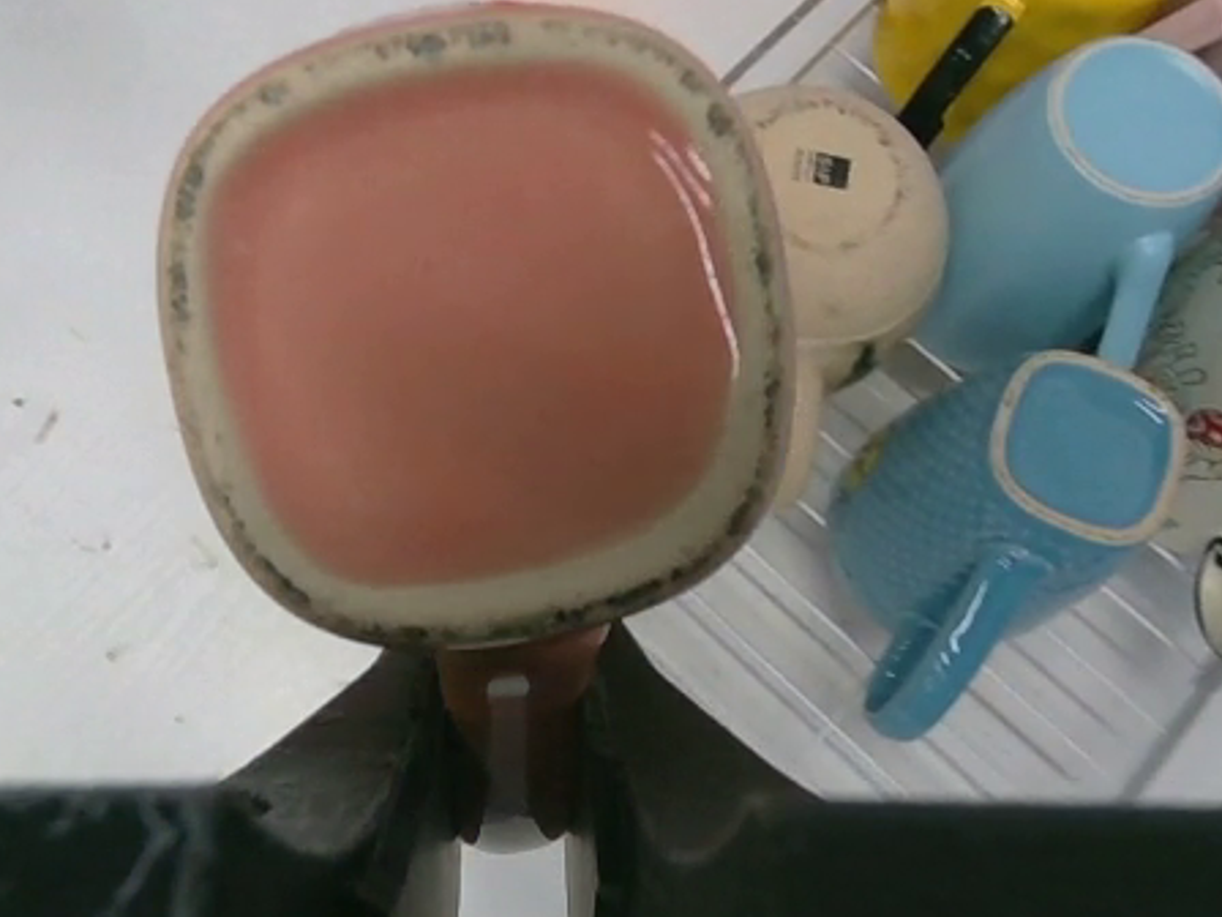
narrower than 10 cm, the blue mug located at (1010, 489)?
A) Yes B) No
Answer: A) Yes
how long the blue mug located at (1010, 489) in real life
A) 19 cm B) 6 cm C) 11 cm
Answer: C) 11 cm
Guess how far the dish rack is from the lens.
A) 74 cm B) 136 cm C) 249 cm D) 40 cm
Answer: D) 40 cm
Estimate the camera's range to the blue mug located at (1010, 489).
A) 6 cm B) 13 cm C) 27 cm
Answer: C) 27 cm
